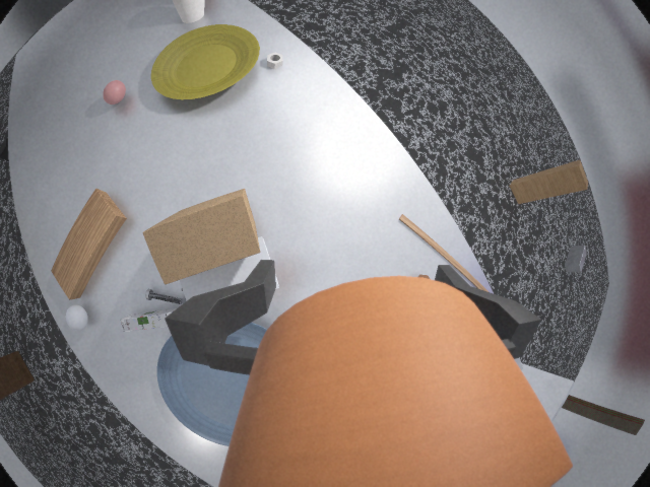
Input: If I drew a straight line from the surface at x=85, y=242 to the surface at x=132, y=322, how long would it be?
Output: ~13 centimetres
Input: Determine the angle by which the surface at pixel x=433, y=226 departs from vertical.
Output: ~90 deg
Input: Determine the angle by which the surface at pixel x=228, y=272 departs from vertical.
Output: ~90 deg
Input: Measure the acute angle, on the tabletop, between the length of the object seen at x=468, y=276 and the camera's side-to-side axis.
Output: ~34 deg
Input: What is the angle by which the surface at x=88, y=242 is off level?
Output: ~0 deg
